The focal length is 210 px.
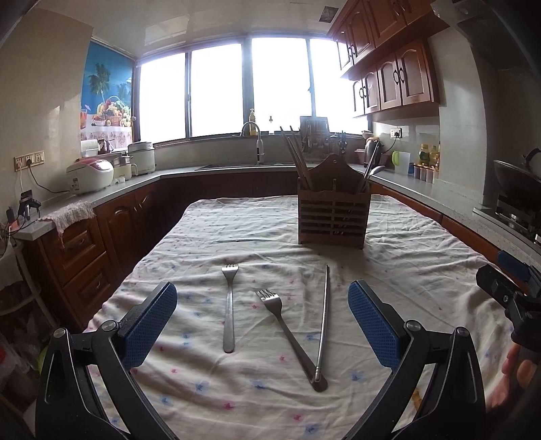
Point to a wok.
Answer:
(517, 190)

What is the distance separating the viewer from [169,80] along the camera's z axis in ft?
5.968

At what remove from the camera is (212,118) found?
6.570ft

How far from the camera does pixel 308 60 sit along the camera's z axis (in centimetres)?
170.7

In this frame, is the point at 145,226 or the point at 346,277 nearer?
the point at 346,277

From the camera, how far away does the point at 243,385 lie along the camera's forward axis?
15.3 centimetres

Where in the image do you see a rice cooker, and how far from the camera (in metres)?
[90,176], 0.947 metres

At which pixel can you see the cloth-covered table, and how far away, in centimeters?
(423, 257), 33.3 centimeters

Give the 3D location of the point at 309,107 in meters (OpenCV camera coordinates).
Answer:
(0.515, -1.194, 1.903)

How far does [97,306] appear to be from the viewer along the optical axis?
0.733m

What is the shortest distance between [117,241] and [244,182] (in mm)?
919

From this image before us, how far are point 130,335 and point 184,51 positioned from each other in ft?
8.765

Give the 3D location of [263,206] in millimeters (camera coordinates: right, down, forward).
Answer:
(12, -52, 684)

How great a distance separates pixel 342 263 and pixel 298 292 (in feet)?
0.389

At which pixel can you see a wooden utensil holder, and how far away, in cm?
(333,218), 39.8 cm

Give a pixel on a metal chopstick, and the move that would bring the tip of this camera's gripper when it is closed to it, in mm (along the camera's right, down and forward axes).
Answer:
(324, 320), offset (79, 86, 98)

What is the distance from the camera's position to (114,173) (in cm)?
125.9

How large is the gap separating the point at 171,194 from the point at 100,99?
1288 mm

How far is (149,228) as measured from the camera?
132.3 cm

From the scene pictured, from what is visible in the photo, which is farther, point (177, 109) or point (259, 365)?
point (177, 109)

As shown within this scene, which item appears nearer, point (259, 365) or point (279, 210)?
point (259, 365)

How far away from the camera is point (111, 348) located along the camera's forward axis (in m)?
0.049

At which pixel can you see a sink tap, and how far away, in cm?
(259, 142), 174.4 cm
